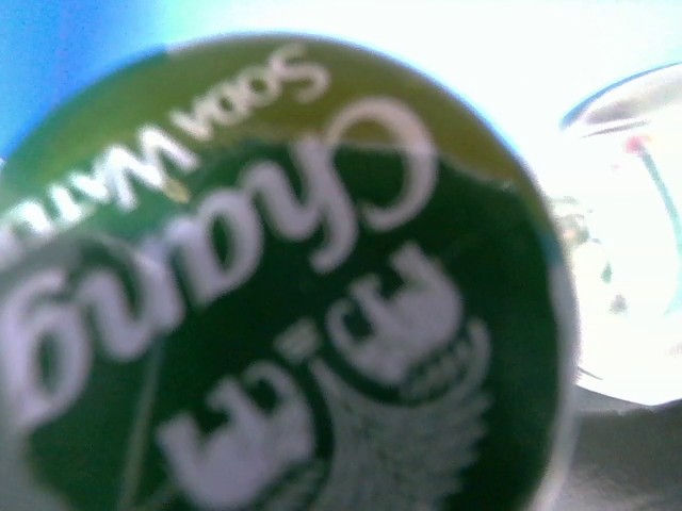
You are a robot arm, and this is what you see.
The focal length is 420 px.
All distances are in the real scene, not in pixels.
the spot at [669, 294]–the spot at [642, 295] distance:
1.3cm
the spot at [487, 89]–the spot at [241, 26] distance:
12.7cm
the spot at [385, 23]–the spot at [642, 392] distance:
20.9cm
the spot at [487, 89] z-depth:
20.3cm
